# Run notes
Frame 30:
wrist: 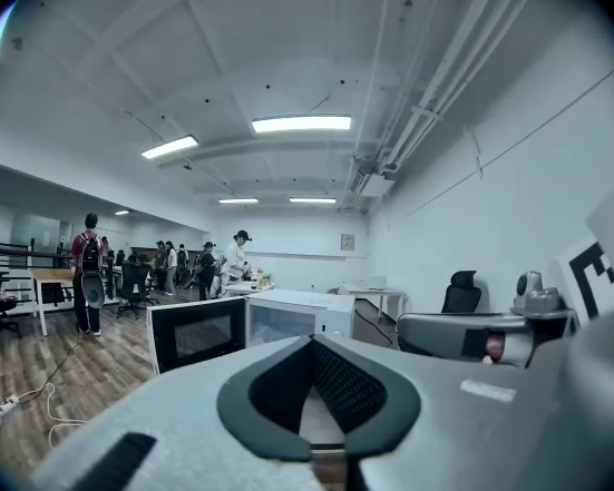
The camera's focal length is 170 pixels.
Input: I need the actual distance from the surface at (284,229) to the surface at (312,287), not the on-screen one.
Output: 220 cm
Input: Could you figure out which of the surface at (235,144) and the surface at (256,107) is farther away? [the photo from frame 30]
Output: the surface at (235,144)
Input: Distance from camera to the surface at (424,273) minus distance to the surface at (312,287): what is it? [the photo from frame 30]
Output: -314 cm
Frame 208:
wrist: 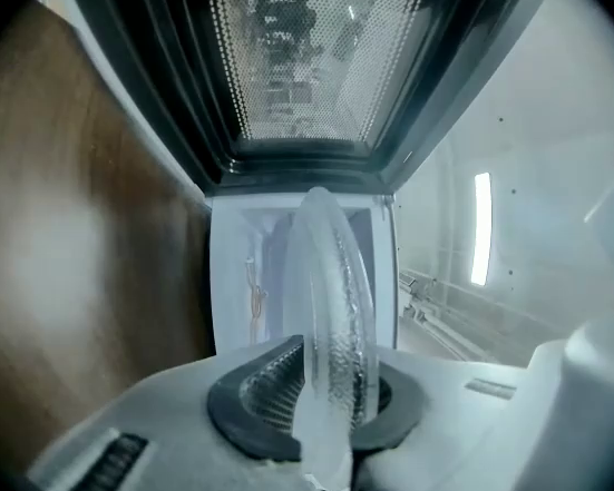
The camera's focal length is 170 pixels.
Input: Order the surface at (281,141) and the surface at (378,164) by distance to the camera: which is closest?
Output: the surface at (281,141)
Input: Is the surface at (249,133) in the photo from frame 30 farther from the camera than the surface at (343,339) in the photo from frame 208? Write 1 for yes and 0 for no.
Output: 1
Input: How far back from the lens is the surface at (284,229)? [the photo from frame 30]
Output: 577 cm
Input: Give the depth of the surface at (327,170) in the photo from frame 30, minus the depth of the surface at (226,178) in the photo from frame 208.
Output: 383 cm
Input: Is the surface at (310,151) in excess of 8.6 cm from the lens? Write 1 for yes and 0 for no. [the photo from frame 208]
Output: 1
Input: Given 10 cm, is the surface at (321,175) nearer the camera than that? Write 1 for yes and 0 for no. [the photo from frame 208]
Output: 0
